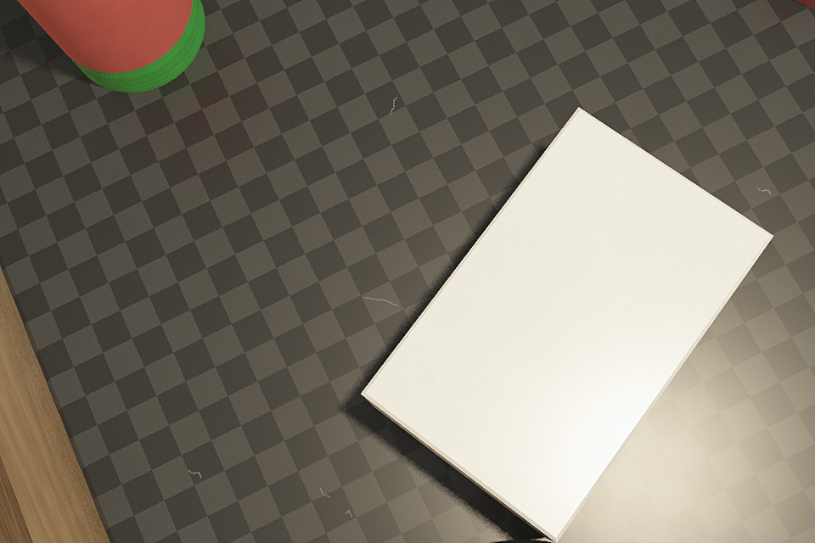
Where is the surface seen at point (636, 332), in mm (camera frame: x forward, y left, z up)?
(245, -56, -15)

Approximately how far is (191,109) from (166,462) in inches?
4.24

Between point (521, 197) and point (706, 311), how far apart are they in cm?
5.4

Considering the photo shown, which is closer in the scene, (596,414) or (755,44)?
(596,414)

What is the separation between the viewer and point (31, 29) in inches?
12.55

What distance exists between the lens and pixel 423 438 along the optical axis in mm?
243

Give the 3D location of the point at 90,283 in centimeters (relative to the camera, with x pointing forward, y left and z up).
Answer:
(29.8, 9.5, -0.4)

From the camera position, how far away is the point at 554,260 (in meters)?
0.25

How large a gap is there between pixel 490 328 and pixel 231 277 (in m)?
0.09

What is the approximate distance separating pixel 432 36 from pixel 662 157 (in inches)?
3.13

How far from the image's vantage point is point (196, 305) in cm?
29.5

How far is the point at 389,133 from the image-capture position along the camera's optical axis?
0.994 ft

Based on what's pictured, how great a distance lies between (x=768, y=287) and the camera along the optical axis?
285mm

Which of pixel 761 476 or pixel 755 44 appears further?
pixel 755 44

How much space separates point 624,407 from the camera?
0.793ft

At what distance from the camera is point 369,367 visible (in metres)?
0.29
